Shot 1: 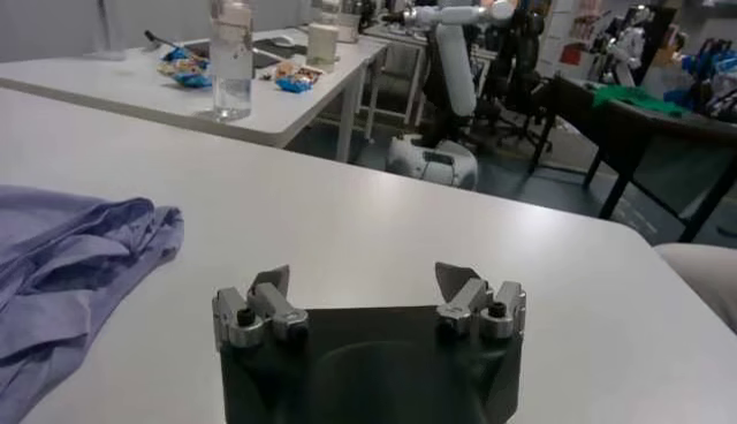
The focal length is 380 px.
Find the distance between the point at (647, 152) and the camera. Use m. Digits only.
2.20
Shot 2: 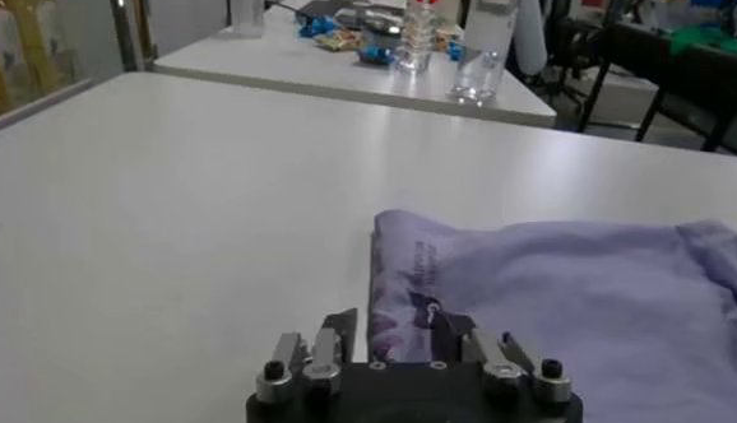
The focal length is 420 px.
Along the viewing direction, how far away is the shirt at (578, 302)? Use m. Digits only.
0.25
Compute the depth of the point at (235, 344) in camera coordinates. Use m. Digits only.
0.21
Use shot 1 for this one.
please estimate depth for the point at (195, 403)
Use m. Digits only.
0.24
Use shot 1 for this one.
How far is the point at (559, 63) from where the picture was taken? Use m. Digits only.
4.40
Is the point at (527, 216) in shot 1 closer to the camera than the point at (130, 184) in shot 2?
no
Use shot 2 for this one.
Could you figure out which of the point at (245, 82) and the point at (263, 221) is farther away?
point at (245, 82)
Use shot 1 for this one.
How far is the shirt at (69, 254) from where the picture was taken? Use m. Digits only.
0.31
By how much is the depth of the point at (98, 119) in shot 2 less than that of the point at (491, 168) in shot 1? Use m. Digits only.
2.64
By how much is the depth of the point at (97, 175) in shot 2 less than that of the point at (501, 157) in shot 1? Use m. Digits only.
3.00
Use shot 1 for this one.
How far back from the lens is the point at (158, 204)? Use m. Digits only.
0.42
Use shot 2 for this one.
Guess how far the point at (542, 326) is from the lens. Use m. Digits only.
0.25
